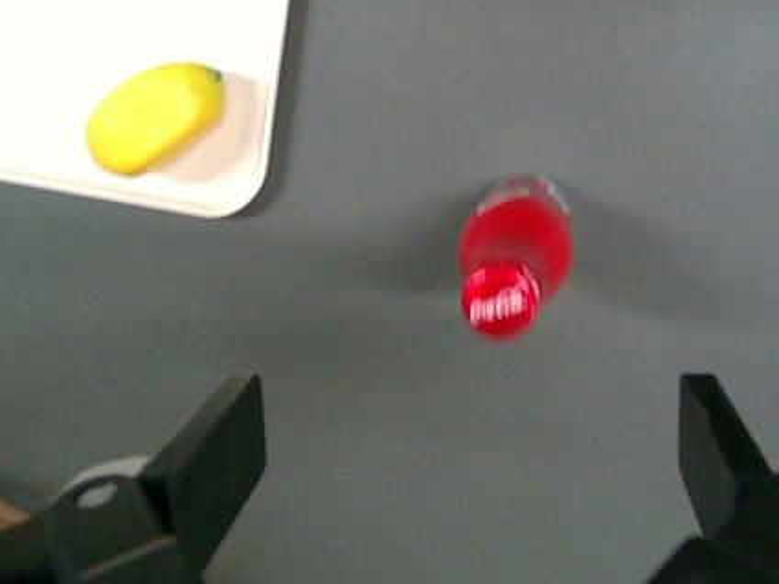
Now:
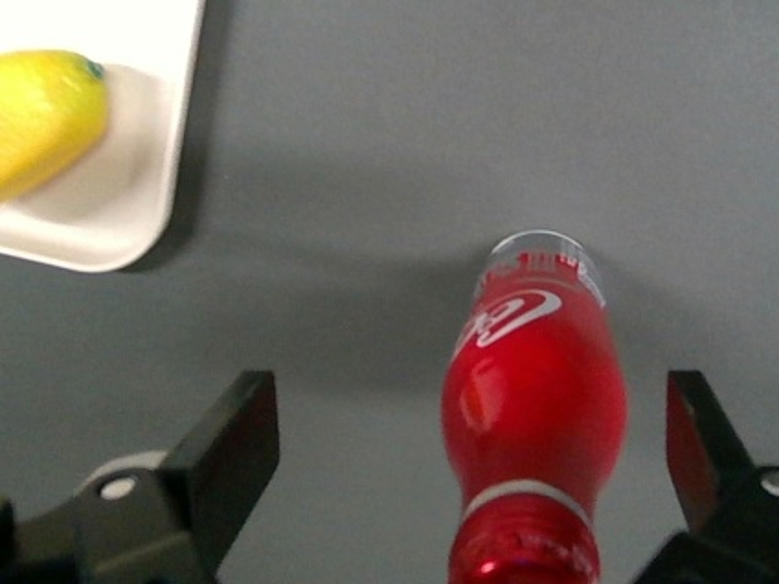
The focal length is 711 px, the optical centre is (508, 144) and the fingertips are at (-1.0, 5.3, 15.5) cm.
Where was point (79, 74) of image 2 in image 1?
[209, 76]
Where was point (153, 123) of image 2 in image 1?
[253, 112]
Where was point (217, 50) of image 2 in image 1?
[296, 59]
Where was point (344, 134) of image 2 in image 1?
[385, 113]
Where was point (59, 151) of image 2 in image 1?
[196, 129]
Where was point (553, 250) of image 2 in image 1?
[531, 177]
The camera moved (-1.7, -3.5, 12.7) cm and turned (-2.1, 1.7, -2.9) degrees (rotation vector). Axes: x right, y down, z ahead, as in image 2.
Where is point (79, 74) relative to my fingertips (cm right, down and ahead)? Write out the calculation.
Same point in image 1: (209, 76)
Lens distortion: small
Corrected for the turn = (209, 76) rotated by (2.1, -1.7, 2.9) degrees = (187, 33)
Parallax in x = 187 - 79 = 108 px
Pixels from centre = 187 - 508 = -321 px
Depth = (focal length * move right - pixels from centre * move ahead) / parallax = (711 * (-1.7) - (-321) * 12.7) / 108 = (-1208.7 - (-4076.7)) / 108 = 2868 / 108 = 26.6 cm
Right of the camera ≈ -16.2 cm
Down from the camera ≈ -2.6 cm
From the fingertips = (right, down, depth) - fingertips = (-16.2, -2.6, 26.6) - (-1.0, 5.3, 15.5) = (-15.2, -7.9, 11.1) cm
Between the fingers? no
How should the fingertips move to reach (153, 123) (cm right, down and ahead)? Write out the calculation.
Same point in image 1: (253, 112)
Lens distortion: small
Corrected for the turn = (253, 112) rotated by (2.1, -1.7, 2.9) degrees = (231, 72)
Parallax in x = 231 - 153 = 78 px
Pixels from centre = 231 - 508 = -277 px
Depth = (focal length * move right - pixels from centre * move ahead) / parallax = (711 * (-1.7) - (-277) * 12.7) / 78 = (-1208.7 - (-3517.9)) / 78 = 2309.2 / 78 = 29.6 cm
Right of the camera = (x - centre x) * depth / focal length = (153 - 508) * 29.6 / 711 = -14.8 cm
Down from the camera = (y - centre y) * depth / focal length = (123 - 144) * 29.6 / 711 = -0.9 cm
From the fingertips = (right, down, depth) - fingertips = (-14.8, -0.9, 29.6) - (-1.0, 5.3, 15.5) = (-13.8, -6.2, 14.1) cm
Between the fingers? no
